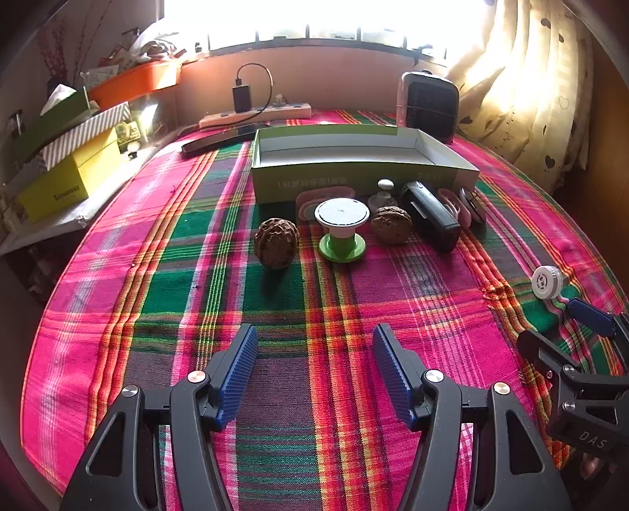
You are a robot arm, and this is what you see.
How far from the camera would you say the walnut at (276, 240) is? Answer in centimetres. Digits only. 14.0
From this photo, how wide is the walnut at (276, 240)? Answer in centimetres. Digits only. 2.7
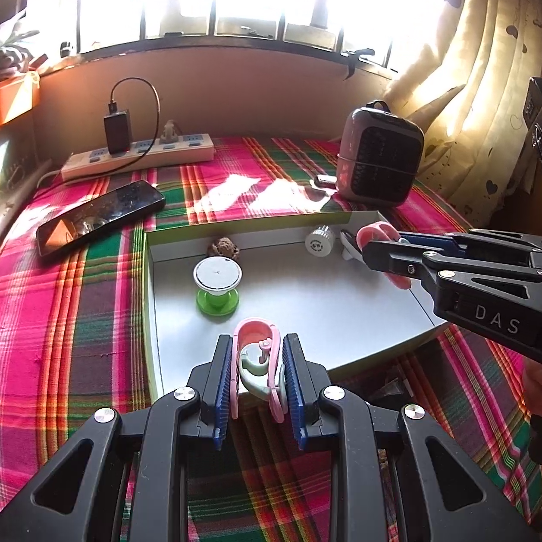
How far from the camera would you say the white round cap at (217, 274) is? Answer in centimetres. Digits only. 18.4
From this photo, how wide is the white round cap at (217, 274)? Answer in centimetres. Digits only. 3.3
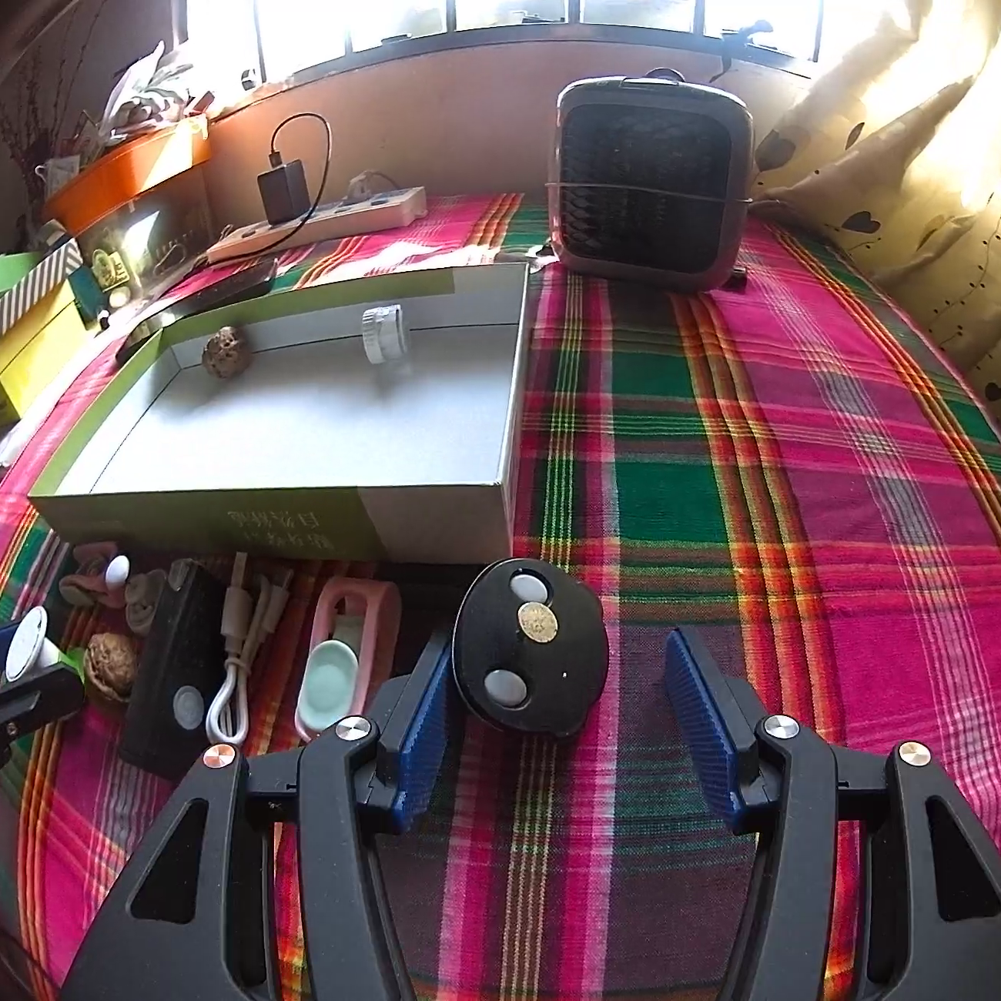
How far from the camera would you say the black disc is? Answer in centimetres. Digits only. 10.4
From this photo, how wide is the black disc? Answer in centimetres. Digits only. 3.7
